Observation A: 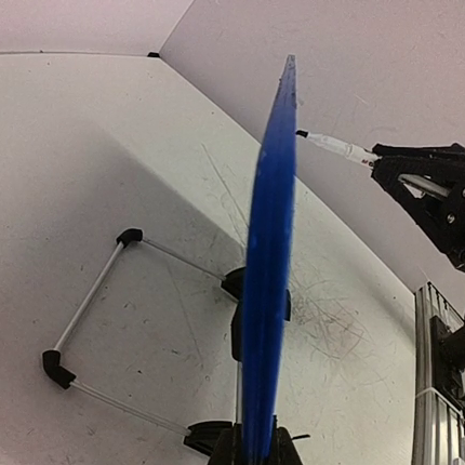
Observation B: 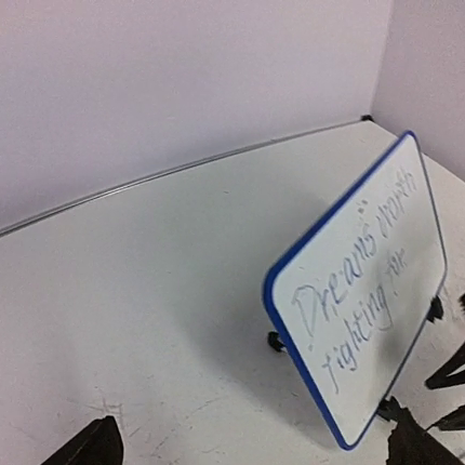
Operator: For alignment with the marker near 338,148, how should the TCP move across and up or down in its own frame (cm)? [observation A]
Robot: 4.9 to the right, then 5.1 up
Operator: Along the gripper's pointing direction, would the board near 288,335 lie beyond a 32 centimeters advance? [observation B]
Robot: nope
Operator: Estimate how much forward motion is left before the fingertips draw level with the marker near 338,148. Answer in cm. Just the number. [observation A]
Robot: 16.1
